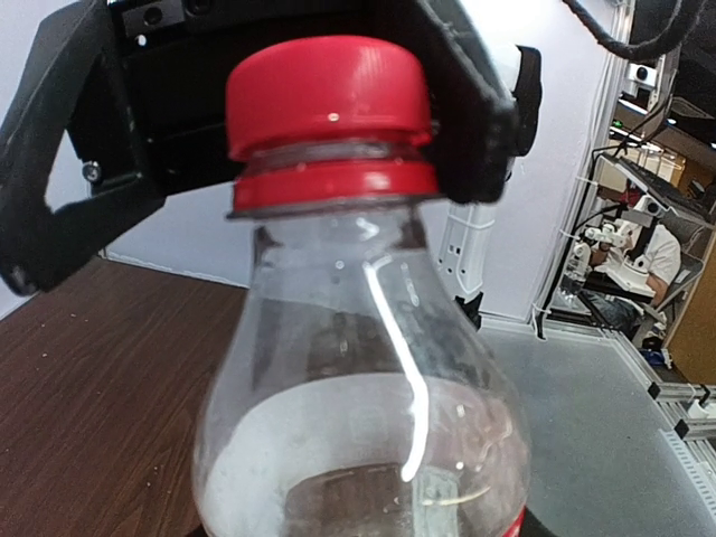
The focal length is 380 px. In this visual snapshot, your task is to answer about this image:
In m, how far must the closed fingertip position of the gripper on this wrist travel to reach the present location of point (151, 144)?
0.116

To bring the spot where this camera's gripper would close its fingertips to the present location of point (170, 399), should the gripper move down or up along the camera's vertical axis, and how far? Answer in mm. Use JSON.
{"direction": "down", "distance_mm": 99}

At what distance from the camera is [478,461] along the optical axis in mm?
54

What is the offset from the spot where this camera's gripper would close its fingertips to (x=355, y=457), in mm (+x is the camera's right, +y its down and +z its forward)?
(-3, -27, -42)

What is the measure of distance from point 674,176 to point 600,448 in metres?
3.952

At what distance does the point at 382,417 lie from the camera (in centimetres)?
5.3

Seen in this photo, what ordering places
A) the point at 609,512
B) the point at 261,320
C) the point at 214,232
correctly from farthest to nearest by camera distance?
the point at 214,232
the point at 609,512
the point at 261,320

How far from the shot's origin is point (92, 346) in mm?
458

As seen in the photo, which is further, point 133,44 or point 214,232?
point 214,232

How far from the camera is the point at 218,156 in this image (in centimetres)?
10.7

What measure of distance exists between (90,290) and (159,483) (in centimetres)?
45.9

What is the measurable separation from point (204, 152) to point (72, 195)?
31.19 inches

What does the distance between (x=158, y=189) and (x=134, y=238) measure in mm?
788

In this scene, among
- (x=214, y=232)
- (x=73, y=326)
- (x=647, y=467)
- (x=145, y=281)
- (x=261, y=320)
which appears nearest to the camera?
(x=261, y=320)

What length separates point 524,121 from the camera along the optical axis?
0.355 m

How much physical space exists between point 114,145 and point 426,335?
9.4 cm

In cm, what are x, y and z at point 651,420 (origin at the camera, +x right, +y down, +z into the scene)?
(50.7, 25.0, 50.9)

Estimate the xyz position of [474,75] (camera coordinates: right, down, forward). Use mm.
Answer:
(14, -27, 43)

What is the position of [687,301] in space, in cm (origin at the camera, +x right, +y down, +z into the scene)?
(242.9, 16.5, 214.7)

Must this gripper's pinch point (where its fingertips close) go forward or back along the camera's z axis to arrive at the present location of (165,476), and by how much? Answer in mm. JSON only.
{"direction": "forward", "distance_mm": 225}

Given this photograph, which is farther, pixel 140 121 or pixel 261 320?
pixel 140 121

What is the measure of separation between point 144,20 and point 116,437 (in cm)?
42.7

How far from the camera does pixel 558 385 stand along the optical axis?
579mm

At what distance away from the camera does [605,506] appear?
0.350 m

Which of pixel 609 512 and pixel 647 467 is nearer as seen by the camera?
pixel 609 512

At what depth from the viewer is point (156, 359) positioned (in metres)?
0.474

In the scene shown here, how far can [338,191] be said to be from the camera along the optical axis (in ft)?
0.170
